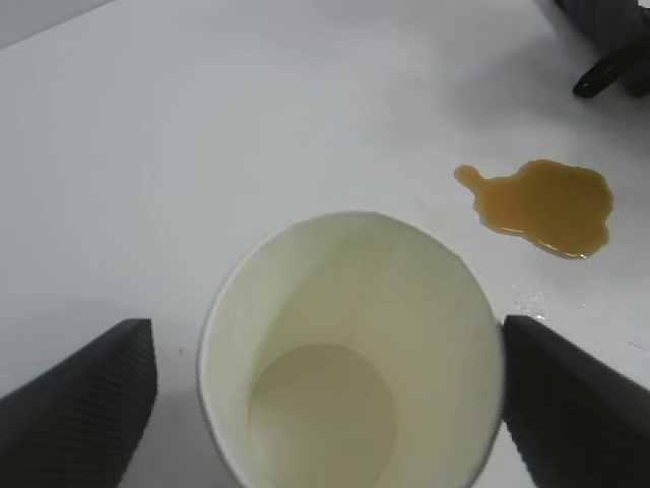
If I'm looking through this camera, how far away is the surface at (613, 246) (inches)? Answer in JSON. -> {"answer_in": 9.9}
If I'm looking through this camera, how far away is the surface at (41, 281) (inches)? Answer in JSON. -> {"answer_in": 8.2}
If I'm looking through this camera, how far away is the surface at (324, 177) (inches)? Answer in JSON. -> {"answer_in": 10.0}
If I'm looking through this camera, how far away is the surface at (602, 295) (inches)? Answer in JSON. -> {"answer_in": 9.3}
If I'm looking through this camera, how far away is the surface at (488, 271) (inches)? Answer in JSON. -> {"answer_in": 9.3}
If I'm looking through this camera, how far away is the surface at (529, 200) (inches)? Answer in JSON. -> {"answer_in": 10.1}
